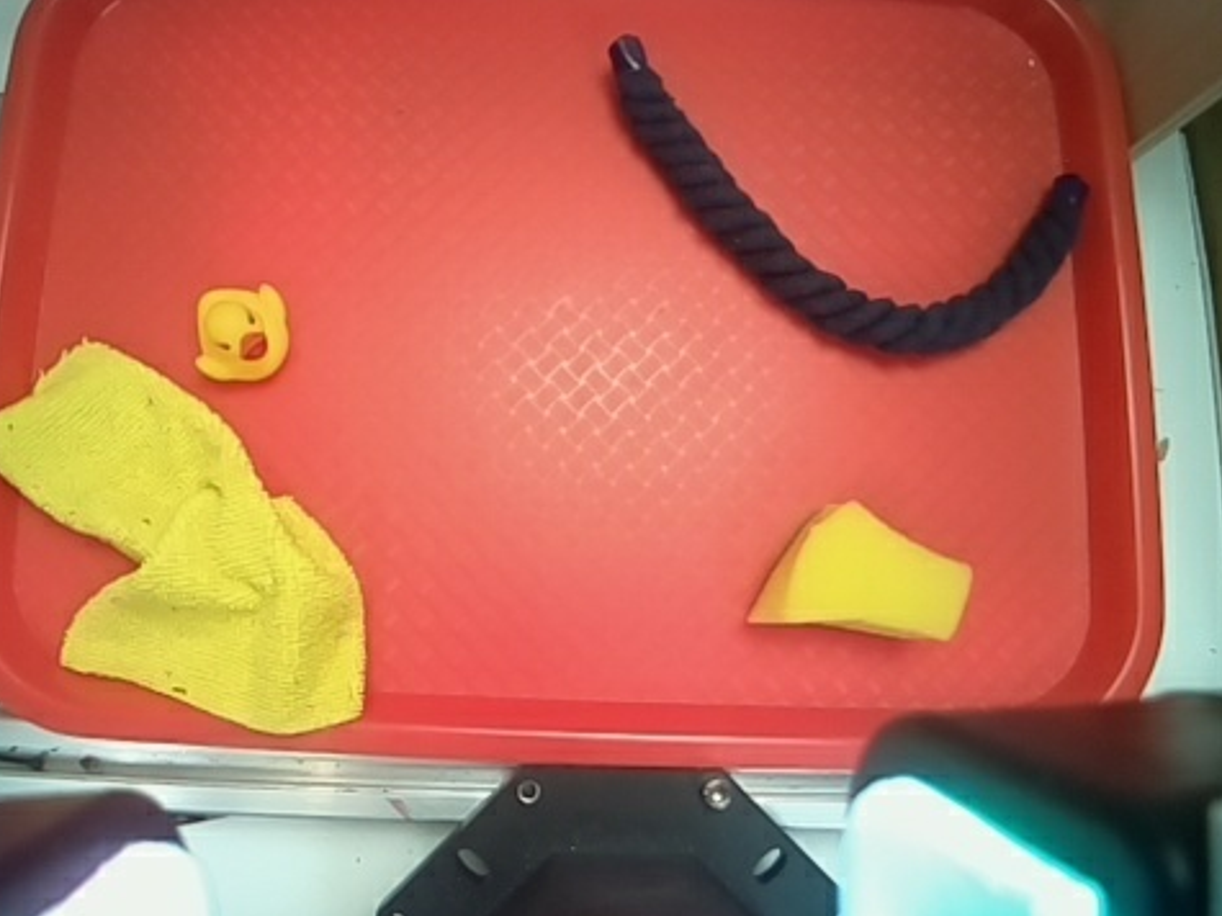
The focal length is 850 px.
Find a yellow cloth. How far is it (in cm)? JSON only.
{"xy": [194, 551], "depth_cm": 26.2}
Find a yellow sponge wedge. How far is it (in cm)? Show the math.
Location: (863, 577)
Endpoints: (781, 560), (970, 580)
Size in the image = sqrt((970 - 781)^2 + (580 - 560)^2) = 190 px
True size ≈ 5.9 cm
Distance = focal length * true size / size in the image = 850 * 5.9 / 190 = 26.4 cm
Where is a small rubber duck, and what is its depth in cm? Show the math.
Location: (243, 333)
Endpoints: (243, 289), (243, 382)
Size in the image = 382 - 289 = 93 px
True size ≈ 3.1 cm
Distance = focal length * true size / size in the image = 850 * 3.1 / 93 = 28.3 cm
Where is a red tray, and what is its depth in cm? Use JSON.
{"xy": [528, 732], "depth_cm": 27.3}
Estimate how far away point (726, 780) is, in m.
0.269
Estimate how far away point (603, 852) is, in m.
0.263
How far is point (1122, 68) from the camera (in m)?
0.298
